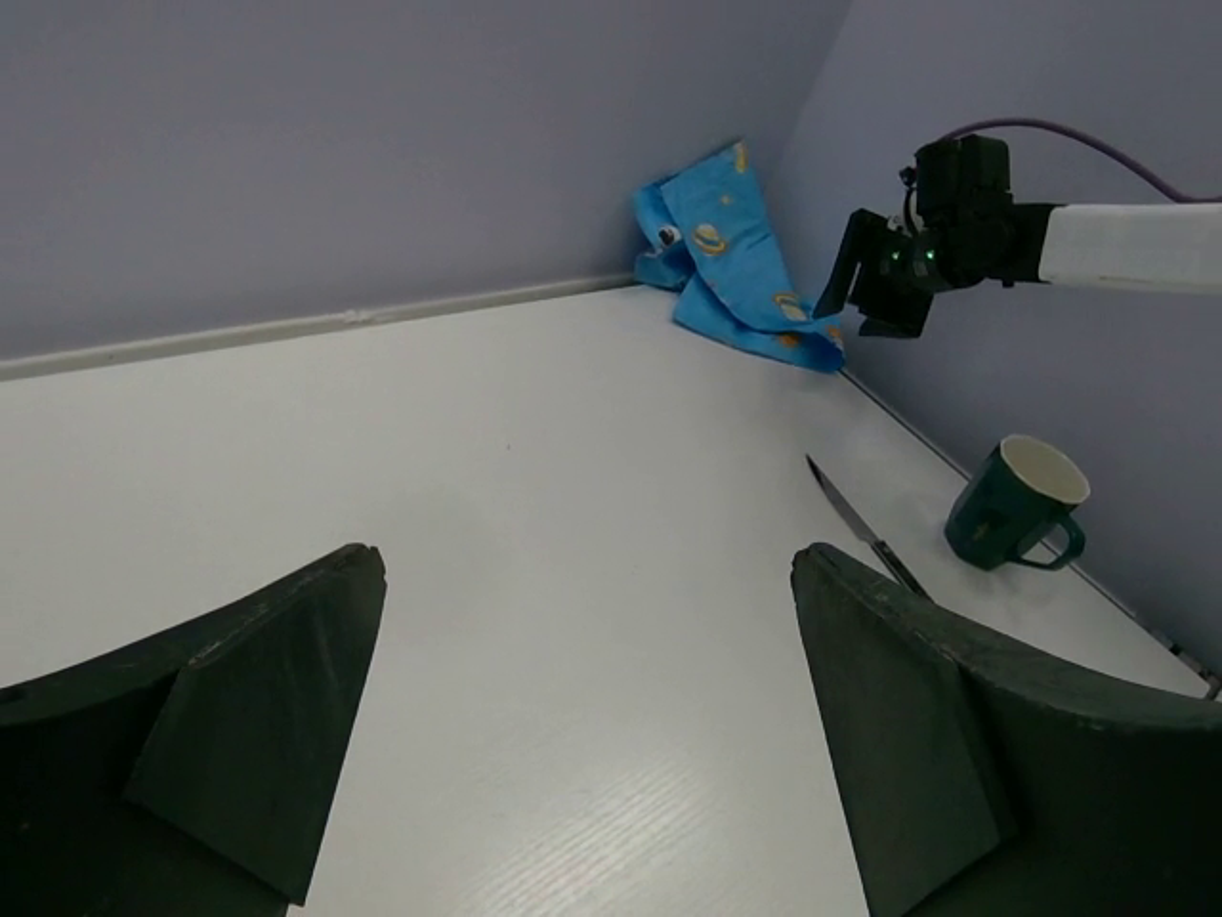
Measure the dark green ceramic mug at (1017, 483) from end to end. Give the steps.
Real size: about 11.5 cm
Edges: (1017, 436), (1017, 562)
Size in the image = 562 - 436 = 126 px
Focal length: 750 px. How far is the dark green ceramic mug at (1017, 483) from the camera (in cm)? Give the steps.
Depth = focal length * real size / size in the image = 750 * 11.5 / 126 = 68.5 cm
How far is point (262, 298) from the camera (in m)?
0.663
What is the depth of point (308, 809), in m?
0.113
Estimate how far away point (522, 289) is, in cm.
83.5
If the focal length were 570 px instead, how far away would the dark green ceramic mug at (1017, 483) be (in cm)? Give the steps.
Depth = focal length * real size / size in the image = 570 * 11.5 / 126 = 52.0 cm
